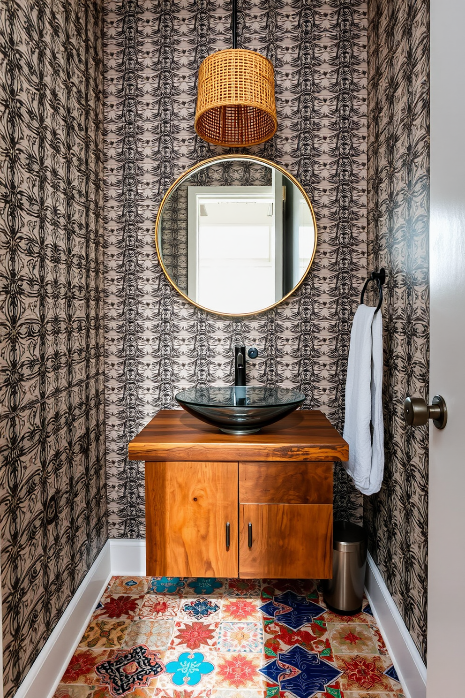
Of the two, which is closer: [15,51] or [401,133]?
[15,51]

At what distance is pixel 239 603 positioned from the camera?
1.89 m

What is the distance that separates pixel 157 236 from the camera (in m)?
2.05

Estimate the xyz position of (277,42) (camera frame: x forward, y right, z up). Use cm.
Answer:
(204, 21, 140)

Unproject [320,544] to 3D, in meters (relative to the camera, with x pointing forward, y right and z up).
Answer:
(1.64, 0.32, -0.72)

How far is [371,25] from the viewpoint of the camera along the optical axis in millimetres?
1962

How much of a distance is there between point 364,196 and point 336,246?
25 centimetres

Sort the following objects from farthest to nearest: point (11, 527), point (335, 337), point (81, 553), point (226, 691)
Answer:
1. point (335, 337)
2. point (81, 553)
3. point (226, 691)
4. point (11, 527)

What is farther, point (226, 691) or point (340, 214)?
point (340, 214)

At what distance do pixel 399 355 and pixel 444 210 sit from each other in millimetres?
907

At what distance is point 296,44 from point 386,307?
1.29m

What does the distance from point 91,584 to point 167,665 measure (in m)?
0.48

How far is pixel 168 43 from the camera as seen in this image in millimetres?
2059

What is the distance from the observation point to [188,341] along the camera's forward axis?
6.96 feet

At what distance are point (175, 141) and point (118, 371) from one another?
111 cm

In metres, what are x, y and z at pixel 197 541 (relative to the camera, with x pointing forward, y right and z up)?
(1.65, -0.13, -0.71)

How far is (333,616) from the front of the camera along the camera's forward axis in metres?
1.82

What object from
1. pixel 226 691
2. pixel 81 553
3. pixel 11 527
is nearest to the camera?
pixel 11 527

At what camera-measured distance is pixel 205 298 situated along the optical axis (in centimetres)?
207

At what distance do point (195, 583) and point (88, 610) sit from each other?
48 centimetres

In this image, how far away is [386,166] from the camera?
1759mm

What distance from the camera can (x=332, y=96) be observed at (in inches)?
80.4
